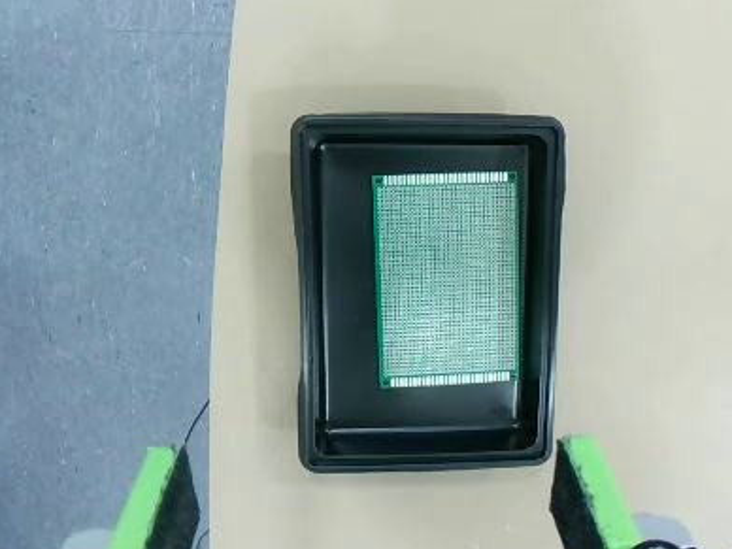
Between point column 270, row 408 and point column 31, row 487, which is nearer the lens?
Point column 270, row 408.
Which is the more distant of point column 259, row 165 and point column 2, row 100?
Point column 2, row 100.
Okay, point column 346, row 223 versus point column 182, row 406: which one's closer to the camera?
Point column 346, row 223.
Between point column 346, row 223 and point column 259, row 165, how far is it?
Roughly 5.7 centimeters.
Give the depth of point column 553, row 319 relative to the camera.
Roughly 35.0 centimeters.
